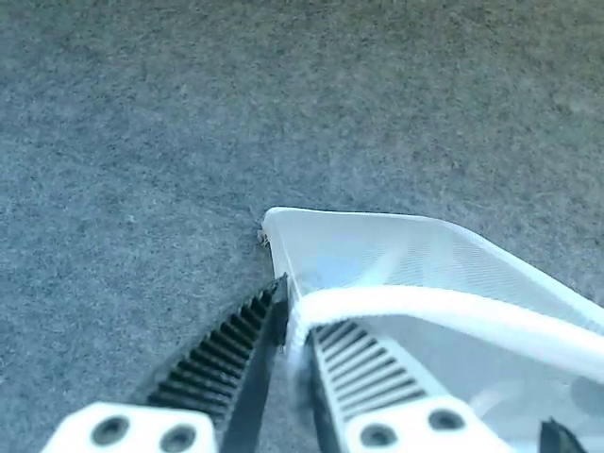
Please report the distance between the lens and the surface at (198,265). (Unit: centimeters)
Approx. 29.7 centimetres
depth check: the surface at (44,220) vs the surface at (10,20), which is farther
The surface at (10,20)
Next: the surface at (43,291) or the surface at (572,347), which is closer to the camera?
The surface at (572,347)
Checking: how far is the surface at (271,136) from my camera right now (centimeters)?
Approx. 32.8 centimetres
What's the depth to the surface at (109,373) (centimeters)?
Approx. 27.5 centimetres
